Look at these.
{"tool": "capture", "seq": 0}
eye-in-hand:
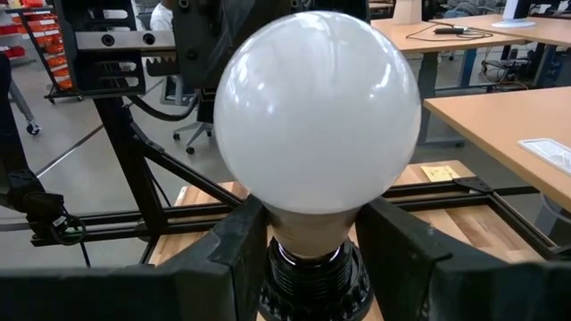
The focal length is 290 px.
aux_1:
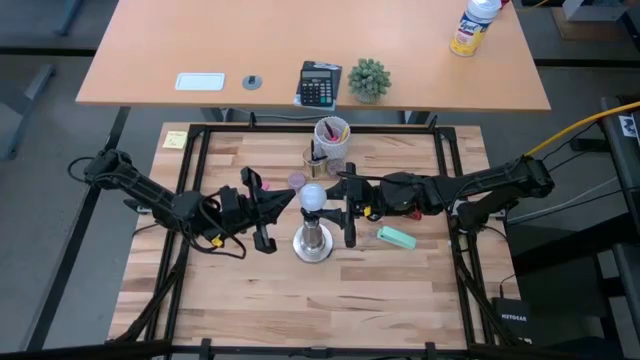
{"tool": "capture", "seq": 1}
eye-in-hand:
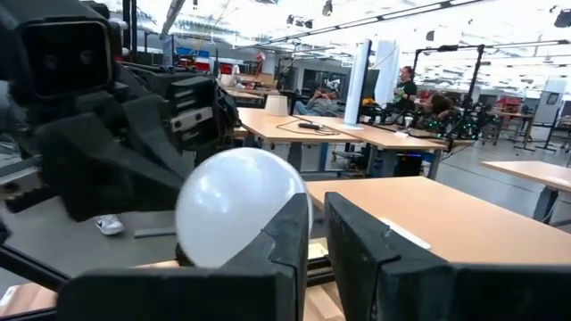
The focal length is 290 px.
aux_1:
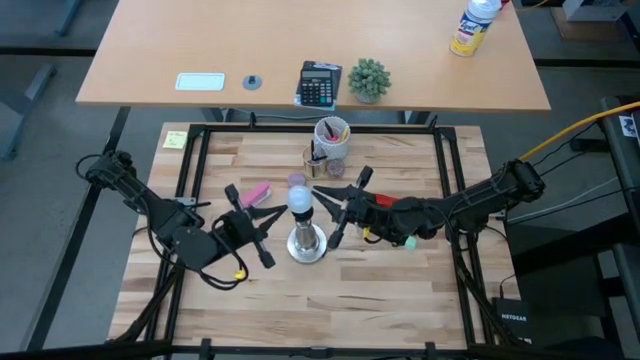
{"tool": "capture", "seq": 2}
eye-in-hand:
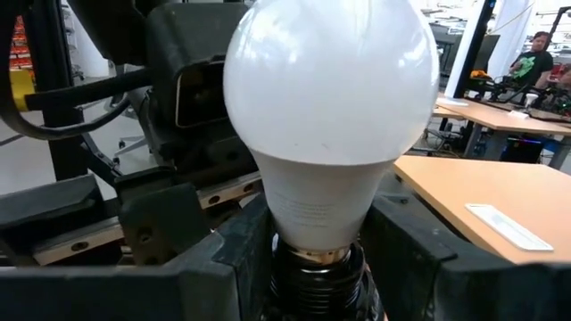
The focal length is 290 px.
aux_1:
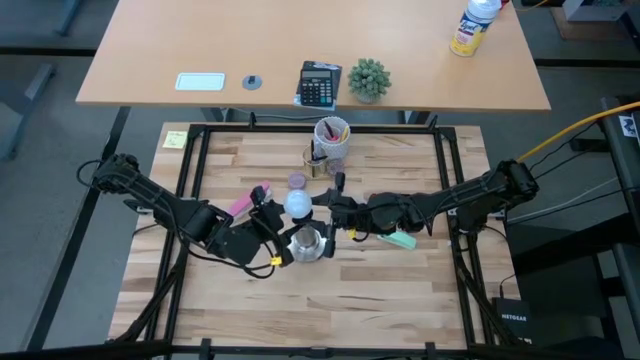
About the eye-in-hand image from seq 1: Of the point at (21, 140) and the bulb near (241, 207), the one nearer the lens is the bulb near (241, 207).
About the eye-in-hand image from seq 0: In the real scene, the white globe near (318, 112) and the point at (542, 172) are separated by 0.74 metres, point to point.
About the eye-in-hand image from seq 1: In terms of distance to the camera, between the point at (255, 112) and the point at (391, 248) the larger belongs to the point at (255, 112).
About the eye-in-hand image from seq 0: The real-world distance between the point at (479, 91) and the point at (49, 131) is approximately 4.42 metres.
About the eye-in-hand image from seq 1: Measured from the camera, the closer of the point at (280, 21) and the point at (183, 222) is the point at (183, 222).
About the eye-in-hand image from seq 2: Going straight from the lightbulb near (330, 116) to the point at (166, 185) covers 0.09 metres.
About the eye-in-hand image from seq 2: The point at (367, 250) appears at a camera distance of 0.10 metres.
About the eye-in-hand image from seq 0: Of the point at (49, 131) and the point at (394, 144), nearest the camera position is the point at (394, 144).
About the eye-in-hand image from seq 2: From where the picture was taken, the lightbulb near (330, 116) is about 0.06 metres away.
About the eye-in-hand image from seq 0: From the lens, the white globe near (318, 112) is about 0.07 metres away.
